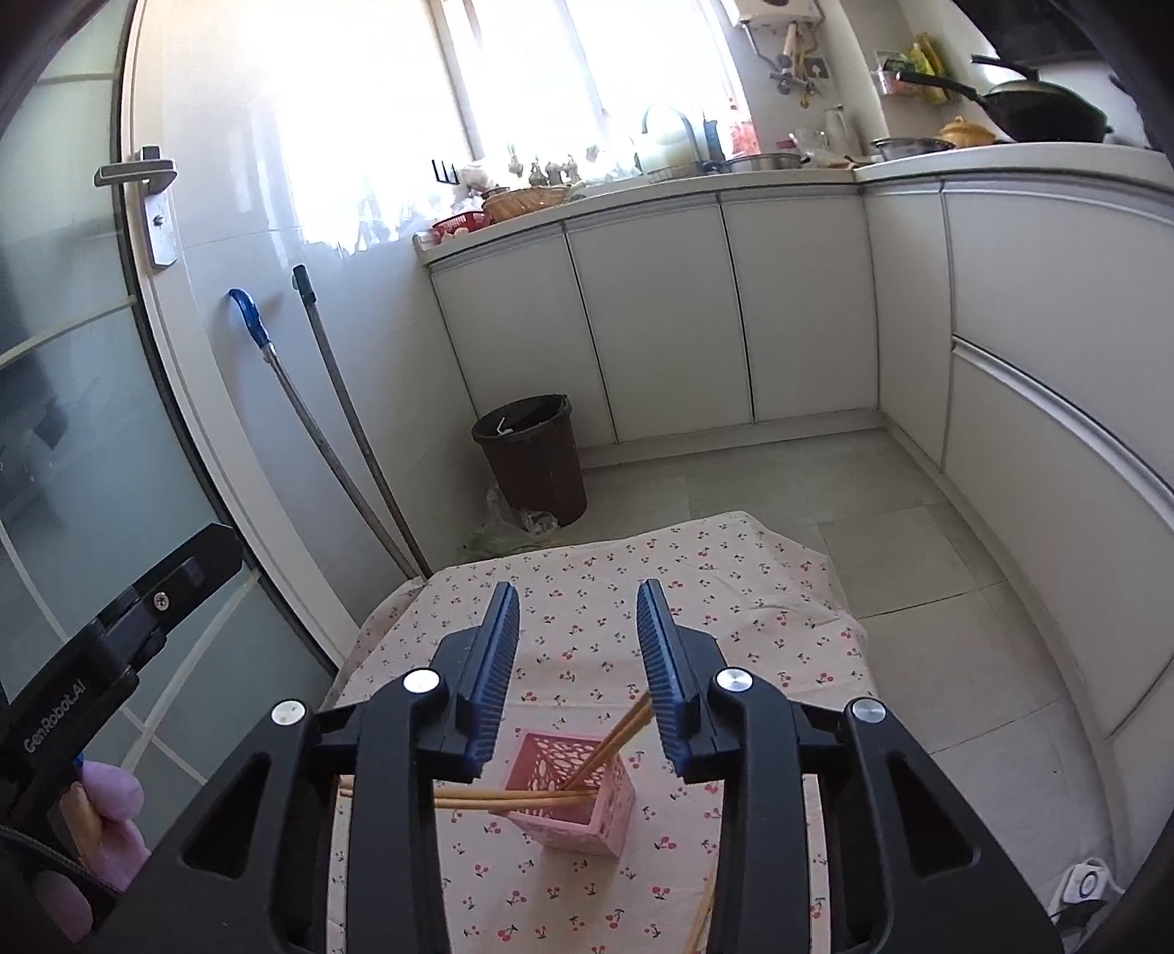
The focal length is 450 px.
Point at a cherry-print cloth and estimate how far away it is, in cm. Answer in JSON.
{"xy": [735, 581], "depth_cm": 51.1}
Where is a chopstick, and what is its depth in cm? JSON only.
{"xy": [637, 717], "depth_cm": 23.5}
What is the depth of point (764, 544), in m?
0.559
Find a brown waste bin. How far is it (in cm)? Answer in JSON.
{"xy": [527, 439], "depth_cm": 104.5}
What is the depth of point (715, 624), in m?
0.459
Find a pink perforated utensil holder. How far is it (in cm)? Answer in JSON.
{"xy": [544, 759], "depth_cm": 31.1}
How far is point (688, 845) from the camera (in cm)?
26.9
